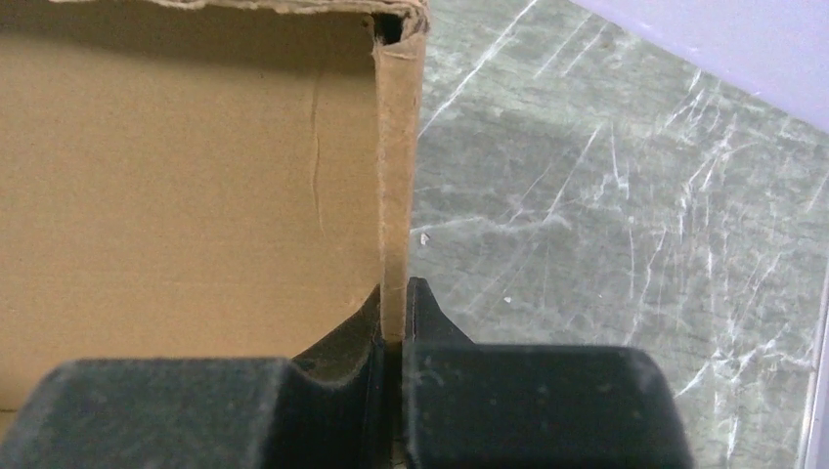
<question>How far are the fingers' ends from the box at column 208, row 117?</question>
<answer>0.10 m</answer>
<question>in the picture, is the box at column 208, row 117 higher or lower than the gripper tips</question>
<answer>higher</answer>
